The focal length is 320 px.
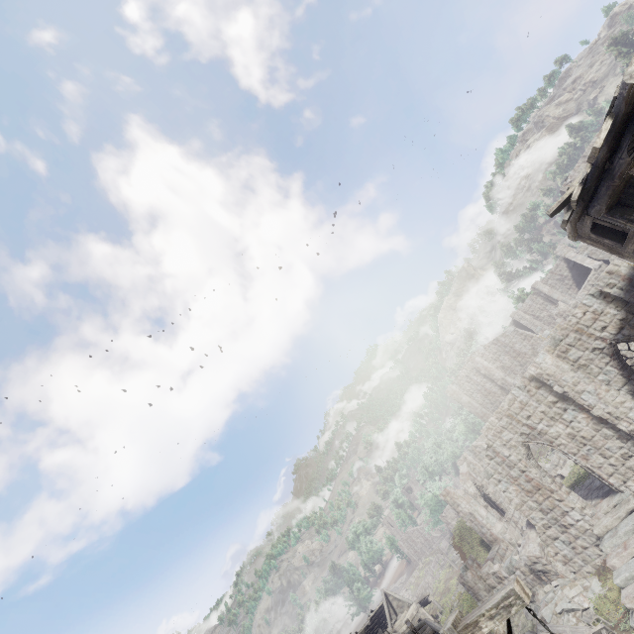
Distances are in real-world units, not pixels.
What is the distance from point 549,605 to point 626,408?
10.9 metres

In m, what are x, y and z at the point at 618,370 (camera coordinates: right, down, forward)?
(13.60, 2.43, 14.29)

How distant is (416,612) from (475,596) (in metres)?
25.7

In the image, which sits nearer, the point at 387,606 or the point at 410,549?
the point at 387,606

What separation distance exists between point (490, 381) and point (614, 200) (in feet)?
105

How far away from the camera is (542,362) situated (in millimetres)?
15945

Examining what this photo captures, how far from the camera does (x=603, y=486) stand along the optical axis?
17.1 metres

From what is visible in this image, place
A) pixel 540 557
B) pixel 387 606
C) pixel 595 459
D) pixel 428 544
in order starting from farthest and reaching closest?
pixel 428 544
pixel 387 606
pixel 540 557
pixel 595 459

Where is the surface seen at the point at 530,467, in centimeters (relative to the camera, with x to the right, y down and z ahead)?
(1151, 809, 1709)

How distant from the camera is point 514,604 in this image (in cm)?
371

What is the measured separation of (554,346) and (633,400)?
142 inches

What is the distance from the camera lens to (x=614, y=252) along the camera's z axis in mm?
10969

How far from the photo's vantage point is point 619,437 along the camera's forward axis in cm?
1452

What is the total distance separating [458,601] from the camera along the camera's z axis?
29516 millimetres

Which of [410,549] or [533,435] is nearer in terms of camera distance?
[533,435]

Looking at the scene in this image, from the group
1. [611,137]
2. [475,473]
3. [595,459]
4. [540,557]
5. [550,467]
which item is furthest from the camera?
[475,473]

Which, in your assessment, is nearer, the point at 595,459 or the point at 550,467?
the point at 595,459

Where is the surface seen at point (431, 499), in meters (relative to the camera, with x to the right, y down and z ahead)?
(22.12, 35.33, 61.28)

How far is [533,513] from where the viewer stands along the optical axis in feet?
56.6

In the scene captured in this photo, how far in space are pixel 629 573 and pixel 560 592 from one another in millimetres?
5076

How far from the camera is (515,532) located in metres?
23.0

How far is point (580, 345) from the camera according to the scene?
15125mm

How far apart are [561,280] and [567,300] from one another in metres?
2.55
